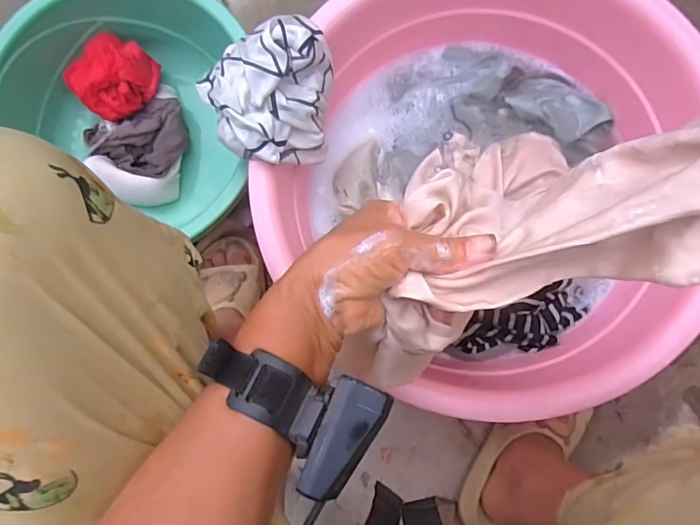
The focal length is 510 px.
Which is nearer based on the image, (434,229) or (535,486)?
(434,229)

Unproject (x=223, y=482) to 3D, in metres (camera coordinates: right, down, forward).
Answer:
(-0.065, 0.113, 0.253)

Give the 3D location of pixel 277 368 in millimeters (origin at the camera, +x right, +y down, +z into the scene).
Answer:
(-41, 59, 278)

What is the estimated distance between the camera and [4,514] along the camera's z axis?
9.22 inches

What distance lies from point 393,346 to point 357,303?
0.195 feet

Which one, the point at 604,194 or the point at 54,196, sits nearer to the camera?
the point at 54,196

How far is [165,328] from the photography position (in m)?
0.279

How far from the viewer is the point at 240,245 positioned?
0.669 m

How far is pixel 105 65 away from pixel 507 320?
1.941 feet

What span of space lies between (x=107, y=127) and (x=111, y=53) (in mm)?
96

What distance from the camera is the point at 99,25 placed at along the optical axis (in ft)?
2.162

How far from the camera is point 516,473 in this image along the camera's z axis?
573 mm

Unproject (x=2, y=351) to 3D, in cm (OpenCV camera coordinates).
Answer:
(-14.9, 3.8, 20.9)

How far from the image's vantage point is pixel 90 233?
0.238 metres

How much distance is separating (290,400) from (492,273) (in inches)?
5.35

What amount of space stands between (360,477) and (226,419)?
447mm

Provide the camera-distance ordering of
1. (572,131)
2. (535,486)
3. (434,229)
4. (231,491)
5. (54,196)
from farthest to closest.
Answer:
(572,131) → (535,486) → (434,229) → (231,491) → (54,196)

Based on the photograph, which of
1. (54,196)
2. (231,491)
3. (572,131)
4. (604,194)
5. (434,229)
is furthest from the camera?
(572,131)

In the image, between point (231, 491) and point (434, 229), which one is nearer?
point (231, 491)

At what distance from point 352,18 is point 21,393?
0.491 metres

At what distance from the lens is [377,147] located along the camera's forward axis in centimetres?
63.6

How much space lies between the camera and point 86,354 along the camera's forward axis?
0.774ft

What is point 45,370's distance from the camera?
0.729 feet
